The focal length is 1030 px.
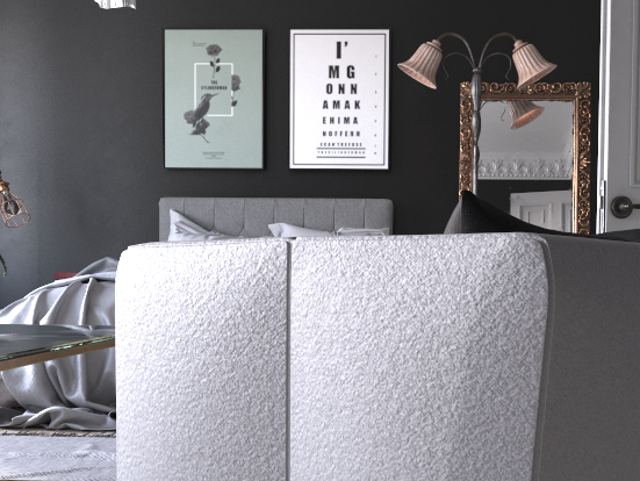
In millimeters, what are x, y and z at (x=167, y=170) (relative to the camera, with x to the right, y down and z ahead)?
(-1172, -537, 8228)

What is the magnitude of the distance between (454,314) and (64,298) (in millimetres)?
4702

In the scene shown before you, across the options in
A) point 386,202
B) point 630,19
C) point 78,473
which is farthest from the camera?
point 386,202

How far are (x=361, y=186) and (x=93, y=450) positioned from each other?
422cm

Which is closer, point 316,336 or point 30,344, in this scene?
point 316,336

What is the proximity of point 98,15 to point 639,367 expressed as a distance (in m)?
7.77

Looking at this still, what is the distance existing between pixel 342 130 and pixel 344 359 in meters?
6.89

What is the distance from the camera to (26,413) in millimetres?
5110

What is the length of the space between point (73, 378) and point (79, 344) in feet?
8.15

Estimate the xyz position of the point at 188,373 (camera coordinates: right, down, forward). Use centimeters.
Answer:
(-17, 17, 136)

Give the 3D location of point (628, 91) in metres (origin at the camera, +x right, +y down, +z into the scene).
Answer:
(1.07, -0.52, 3.53)

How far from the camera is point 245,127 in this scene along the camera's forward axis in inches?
319

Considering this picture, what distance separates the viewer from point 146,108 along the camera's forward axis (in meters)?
8.26

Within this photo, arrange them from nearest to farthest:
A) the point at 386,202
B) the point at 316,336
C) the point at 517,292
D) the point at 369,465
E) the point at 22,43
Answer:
the point at 517,292
the point at 369,465
the point at 316,336
the point at 386,202
the point at 22,43

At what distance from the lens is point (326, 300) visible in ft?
3.91

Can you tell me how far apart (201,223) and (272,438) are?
6794 millimetres

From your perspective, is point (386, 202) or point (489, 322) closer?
point (489, 322)

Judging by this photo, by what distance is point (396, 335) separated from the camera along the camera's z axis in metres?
1.10

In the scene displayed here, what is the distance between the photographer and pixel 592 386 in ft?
3.36

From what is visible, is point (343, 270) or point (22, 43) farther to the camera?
point (22, 43)

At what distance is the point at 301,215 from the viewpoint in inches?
311

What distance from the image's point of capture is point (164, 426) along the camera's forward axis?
1.39 metres

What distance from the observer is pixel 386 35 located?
7959 millimetres
